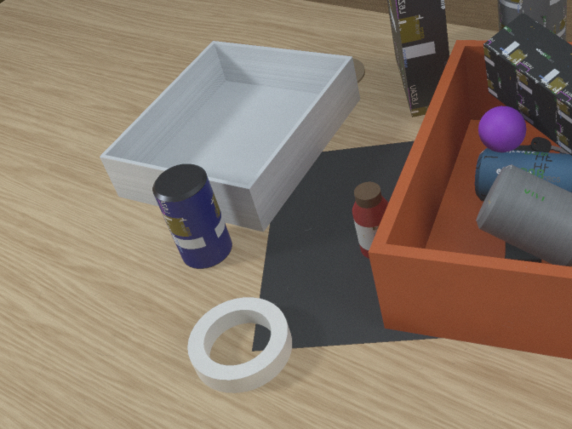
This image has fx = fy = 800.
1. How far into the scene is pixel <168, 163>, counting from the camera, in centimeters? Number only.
117.1
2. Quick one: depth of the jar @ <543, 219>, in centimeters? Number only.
78.7
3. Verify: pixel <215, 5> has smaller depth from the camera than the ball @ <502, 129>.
no
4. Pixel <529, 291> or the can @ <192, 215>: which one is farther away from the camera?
can @ <192, 215>
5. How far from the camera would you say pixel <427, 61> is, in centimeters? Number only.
106.9
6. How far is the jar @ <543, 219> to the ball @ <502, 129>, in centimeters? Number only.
15.3
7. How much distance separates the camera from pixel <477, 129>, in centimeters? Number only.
107.4
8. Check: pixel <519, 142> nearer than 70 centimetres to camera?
no
